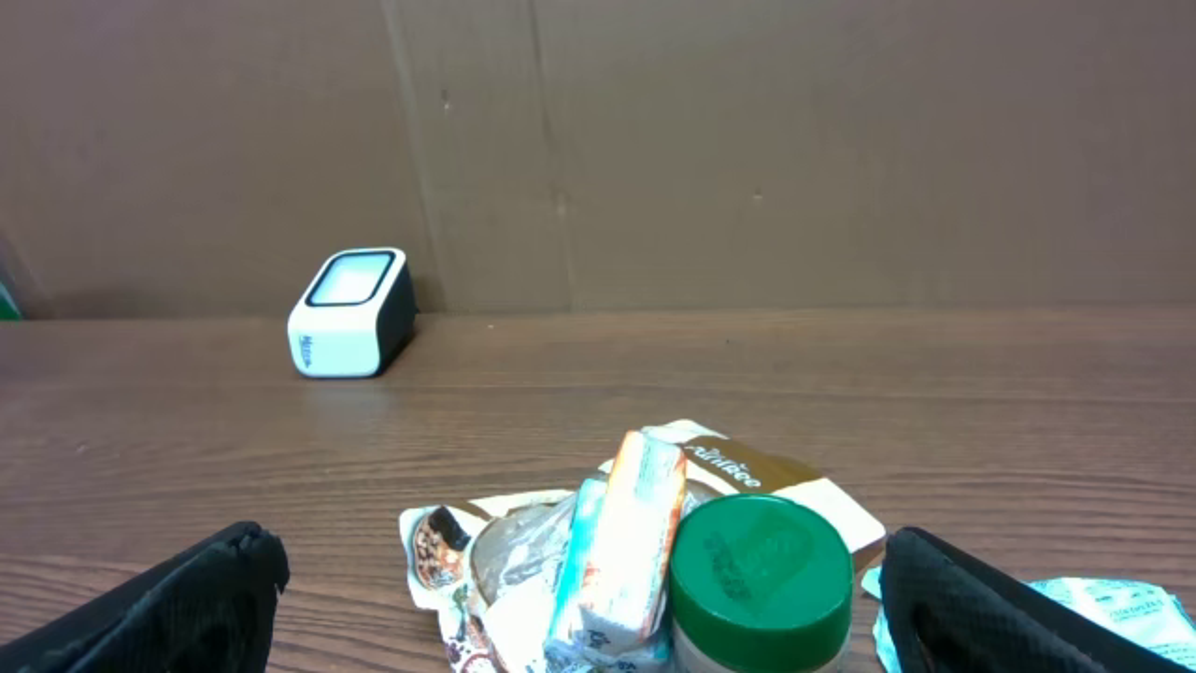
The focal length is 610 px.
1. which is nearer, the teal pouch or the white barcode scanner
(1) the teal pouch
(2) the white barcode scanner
(1)
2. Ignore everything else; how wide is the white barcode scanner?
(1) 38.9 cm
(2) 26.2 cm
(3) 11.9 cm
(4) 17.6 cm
(3)
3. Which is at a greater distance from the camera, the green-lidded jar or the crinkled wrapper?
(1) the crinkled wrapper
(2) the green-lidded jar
(1)
